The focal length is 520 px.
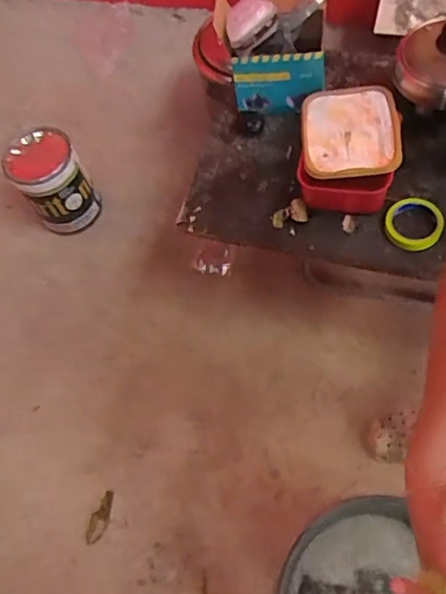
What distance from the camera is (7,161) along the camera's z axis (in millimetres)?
1175

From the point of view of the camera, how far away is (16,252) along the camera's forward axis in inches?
51.51

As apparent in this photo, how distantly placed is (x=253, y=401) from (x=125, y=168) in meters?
0.763

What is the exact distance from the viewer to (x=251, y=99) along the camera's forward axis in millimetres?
1026

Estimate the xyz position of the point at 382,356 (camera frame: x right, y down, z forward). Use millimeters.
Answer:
(345, 128, 1110)

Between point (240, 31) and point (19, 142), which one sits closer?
point (240, 31)

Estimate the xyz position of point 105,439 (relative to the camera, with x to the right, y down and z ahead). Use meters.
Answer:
(-0.251, 0.308, 1.110)

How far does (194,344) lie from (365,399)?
0.404 metres

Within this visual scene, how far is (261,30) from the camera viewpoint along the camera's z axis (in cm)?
90.9

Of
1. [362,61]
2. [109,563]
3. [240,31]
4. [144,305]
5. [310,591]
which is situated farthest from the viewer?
[144,305]

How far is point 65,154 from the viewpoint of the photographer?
1183 millimetres

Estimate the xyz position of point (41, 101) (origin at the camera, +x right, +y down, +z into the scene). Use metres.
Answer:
(-0.476, -0.512, 1.451)

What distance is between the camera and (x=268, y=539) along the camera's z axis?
0.990m

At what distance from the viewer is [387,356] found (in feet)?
3.637

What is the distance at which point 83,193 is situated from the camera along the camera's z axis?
1.251 metres

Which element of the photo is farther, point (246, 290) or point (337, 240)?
point (246, 290)

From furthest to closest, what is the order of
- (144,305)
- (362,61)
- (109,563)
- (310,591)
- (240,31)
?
1. (144,305)
2. (362,61)
3. (109,563)
4. (240,31)
5. (310,591)

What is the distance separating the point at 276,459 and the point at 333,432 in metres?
0.133

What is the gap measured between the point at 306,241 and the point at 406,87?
0.329 meters

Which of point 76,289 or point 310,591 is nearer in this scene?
point 310,591

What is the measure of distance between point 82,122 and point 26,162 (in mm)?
354

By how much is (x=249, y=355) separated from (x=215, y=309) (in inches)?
5.39

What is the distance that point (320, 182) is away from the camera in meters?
0.898
